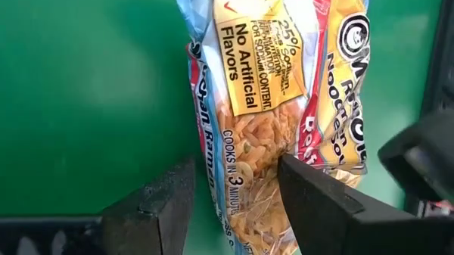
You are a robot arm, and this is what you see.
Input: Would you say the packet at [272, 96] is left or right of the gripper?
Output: right
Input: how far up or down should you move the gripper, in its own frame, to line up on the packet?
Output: up by 3.3 centimeters
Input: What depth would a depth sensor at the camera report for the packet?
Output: 8.9 centimeters
